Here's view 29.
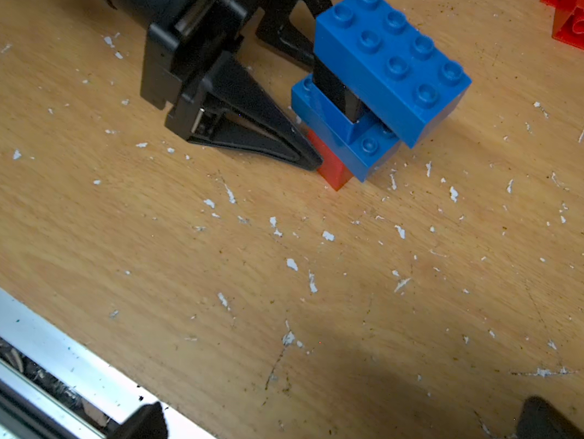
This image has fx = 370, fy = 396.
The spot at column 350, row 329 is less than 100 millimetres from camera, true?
no
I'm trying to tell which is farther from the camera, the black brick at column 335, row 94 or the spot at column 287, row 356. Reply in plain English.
It would be the spot at column 287, row 356.
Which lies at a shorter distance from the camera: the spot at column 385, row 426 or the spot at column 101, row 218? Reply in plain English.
the spot at column 385, row 426
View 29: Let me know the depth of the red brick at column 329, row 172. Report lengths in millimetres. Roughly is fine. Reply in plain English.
I'd estimate 239 millimetres.
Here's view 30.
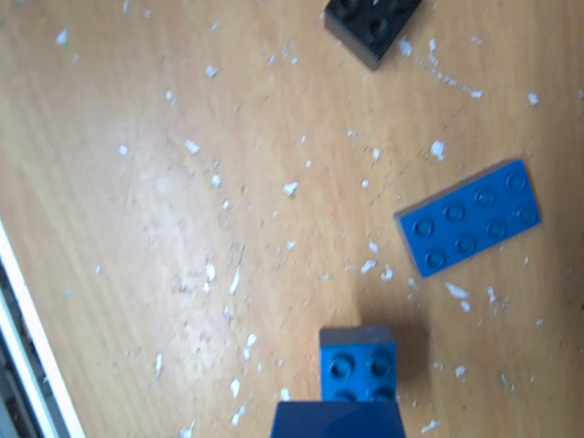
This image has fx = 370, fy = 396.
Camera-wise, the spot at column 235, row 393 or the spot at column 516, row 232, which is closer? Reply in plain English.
the spot at column 516, row 232
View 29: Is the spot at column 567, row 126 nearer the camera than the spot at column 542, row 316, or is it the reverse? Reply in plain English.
That would be the spot at column 542, row 316.
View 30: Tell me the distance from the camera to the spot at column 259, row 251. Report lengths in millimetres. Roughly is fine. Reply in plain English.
The camera is 200 millimetres from the spot at column 259, row 251.
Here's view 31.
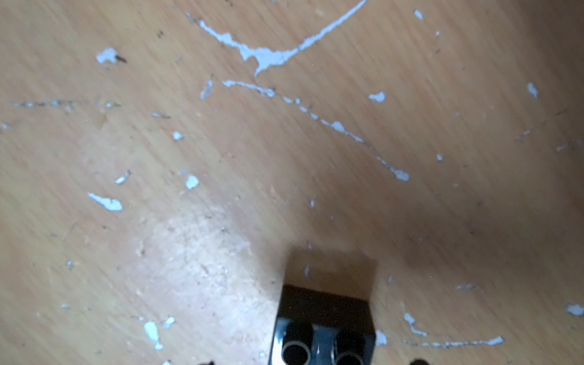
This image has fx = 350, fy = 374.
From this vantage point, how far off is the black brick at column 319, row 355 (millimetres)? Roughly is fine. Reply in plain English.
Estimated at 107 millimetres.
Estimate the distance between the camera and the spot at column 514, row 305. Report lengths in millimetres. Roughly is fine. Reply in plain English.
Depth: 118 millimetres.
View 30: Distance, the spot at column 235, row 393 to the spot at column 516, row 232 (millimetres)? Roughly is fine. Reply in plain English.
roughly 172 millimetres
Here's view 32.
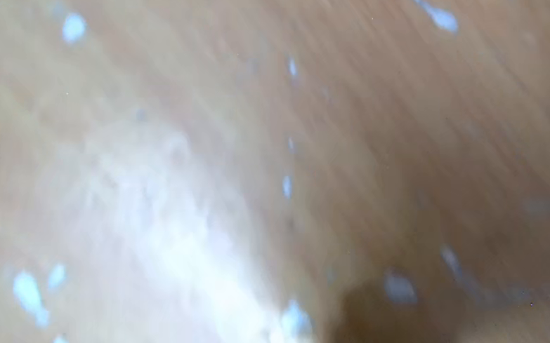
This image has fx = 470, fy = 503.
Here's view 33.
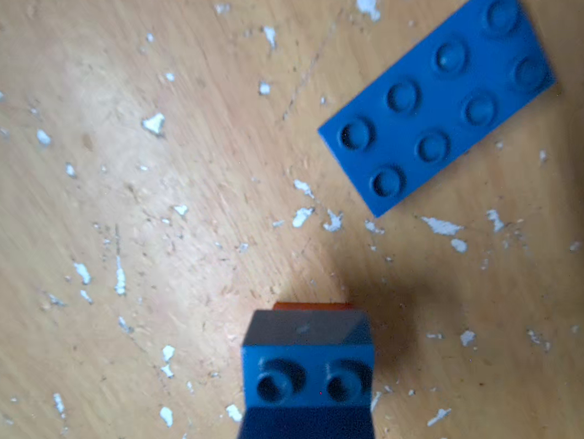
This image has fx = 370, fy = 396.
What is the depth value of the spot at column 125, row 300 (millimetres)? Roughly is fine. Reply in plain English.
150 millimetres, roughly.
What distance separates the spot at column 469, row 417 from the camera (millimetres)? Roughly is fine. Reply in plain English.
Somewhere near 146 millimetres.
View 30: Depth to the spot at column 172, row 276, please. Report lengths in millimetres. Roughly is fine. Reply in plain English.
That's 205 millimetres.
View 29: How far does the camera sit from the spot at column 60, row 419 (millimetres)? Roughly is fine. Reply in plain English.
Estimated at 223 millimetres.
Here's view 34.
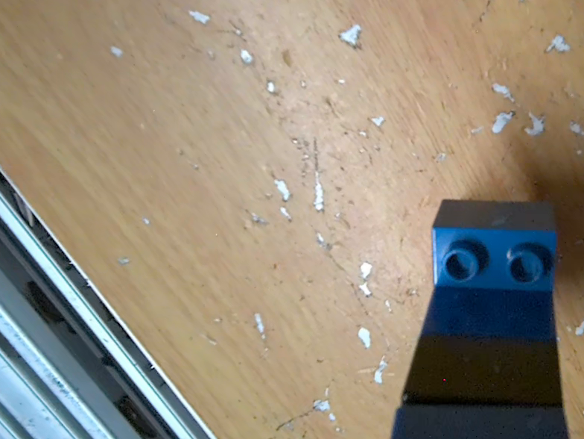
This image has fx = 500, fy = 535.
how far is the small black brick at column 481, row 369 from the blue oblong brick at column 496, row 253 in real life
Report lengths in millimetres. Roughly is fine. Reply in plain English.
31 millimetres
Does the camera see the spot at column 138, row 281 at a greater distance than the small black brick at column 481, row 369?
yes
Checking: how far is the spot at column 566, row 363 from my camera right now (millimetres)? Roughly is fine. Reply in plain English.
About 179 millimetres from the camera.
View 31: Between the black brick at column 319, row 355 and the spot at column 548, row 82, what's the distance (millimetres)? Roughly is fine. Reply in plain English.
It's about 104 millimetres.
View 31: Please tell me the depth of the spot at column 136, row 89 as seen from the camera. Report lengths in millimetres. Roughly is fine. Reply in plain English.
It's roughly 113 millimetres from the lens.
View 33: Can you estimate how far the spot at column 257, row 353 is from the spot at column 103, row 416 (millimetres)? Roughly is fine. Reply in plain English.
That's roughly 117 millimetres.
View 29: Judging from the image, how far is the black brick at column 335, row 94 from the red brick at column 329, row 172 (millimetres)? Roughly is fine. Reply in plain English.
About 63 millimetres apart.
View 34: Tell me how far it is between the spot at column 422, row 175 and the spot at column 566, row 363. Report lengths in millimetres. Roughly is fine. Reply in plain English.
About 92 millimetres.
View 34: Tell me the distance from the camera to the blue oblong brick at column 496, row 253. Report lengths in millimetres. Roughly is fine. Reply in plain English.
Maybe 115 millimetres.
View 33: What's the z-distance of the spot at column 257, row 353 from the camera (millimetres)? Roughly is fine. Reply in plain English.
Maybe 87 millimetres.
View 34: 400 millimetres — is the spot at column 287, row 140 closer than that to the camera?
yes
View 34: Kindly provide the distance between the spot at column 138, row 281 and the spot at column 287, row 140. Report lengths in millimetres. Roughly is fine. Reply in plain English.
Estimated: 94 millimetres.
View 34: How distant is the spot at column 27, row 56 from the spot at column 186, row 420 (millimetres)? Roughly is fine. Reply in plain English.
About 175 millimetres.
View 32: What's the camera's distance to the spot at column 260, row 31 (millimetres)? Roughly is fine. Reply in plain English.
Around 91 millimetres.
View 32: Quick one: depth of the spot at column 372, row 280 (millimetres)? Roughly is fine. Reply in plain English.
Close to 104 millimetres.
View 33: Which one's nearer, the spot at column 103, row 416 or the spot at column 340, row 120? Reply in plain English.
Should be the spot at column 340, row 120.
